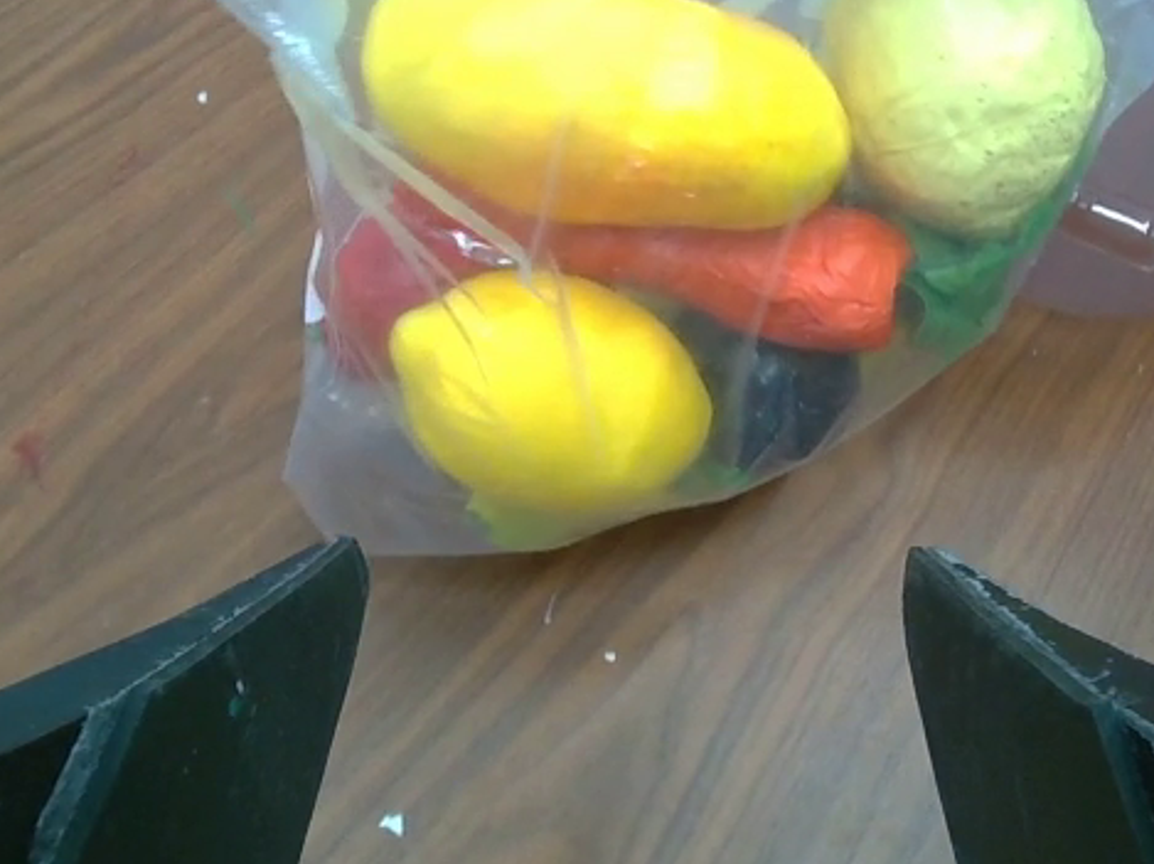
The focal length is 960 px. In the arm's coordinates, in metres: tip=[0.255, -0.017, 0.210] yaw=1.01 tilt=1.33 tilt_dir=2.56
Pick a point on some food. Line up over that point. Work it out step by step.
Food: at (960, 43)
Going straight down, the gripper lands at: (616, 759)
Gap right in the image ≈ 0.075 m
Gap up in the image ≈ 0.133 m
Image right, in the arm's axes = (cos(yaw), sin(yaw)) = (cos(1.01), sin(1.01)) = (0.532, 0.847)
Image up, in the arm's axes = (-sin(yaw), cos(yaw)) = (-0.847, 0.532)
Move = gap right × image right + gap up × image up = 0.075 × (0.532, 0.847) + 0.133 × (-0.847, 0.532) = (-0.073, 0.134) m
New position = tip + move = (0.255, -0.017) + (-0.073, 0.134) = (0.182, 0.117) m
Distance to move = √((-0.073)² + 0.134²) = 0.153 m
Lined up before moving (within 0.02 m)? 0.153 ≥ 0.02, so no
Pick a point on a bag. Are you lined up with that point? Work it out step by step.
Bag: at (695, 148)
Going straight down, the gripper lands at: (616, 759)
Gap right in the image ≈ 0.012 m
Gap up in the image ≈ 0.098 m
Image right, in the arm's axes = (cos(yaw), sin(yaw)) = (cos(1.01), sin(1.01)) = (0.532, 0.847)
Image up, in the arm's axes = (-sin(yaw), cos(yaw)) = (-0.847, 0.532)
Move = gap right × image right + gap up × image up = 0.012 × (0.532, 0.847) + 0.098 × (-0.847, 0.532) = (-0.077, 0.062) m
New position = tip + move = (0.255, -0.017) + (-0.077, 0.062) = (0.178, 0.045) m
Distance to move = √((-0.077)² + 0.062²) = 0.099 m
Lined up (within 0.02 m)? 0.099 ≥ 0.02, so no
